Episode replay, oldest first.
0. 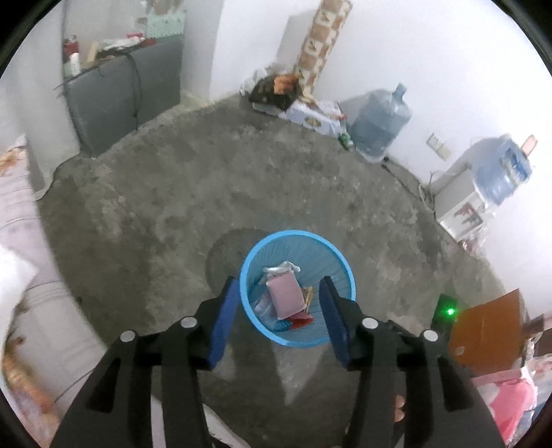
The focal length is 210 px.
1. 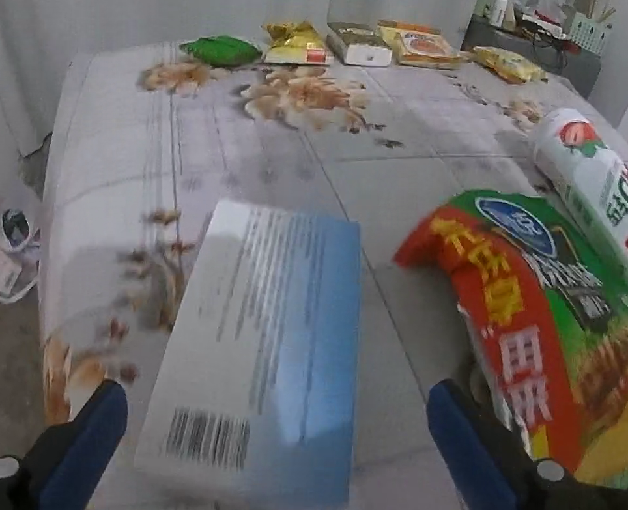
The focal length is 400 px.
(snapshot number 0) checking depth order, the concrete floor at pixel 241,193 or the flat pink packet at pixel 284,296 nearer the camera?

The flat pink packet is nearer.

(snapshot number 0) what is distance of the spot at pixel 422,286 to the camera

The camera is 77.1 centimeters from the spot at pixel 422,286.

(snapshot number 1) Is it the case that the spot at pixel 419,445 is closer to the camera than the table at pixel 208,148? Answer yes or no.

Yes.

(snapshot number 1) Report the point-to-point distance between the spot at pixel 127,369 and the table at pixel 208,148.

roughly 17.4 centimeters

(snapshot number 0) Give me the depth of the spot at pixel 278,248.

Maybe 49.4 centimeters.

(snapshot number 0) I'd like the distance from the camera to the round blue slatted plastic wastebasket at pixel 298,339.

Around 39.0 centimeters.

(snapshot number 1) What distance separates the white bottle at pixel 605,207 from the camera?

Roughly 23.6 centimeters.

